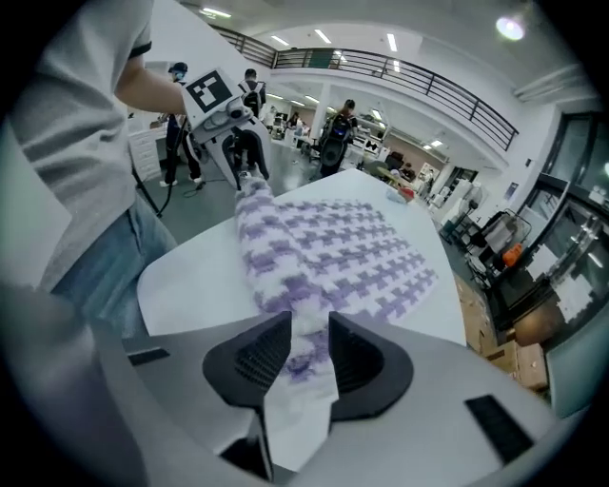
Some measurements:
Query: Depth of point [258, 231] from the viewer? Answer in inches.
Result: Approx. 7.4 inches
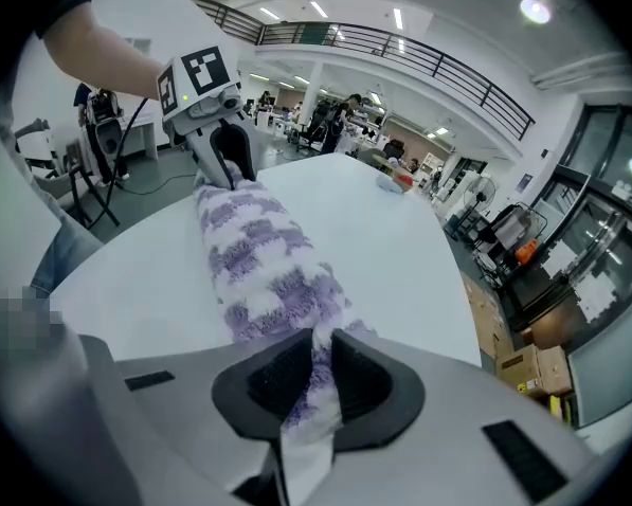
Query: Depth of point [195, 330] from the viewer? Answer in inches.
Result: Approx. 4.6 inches
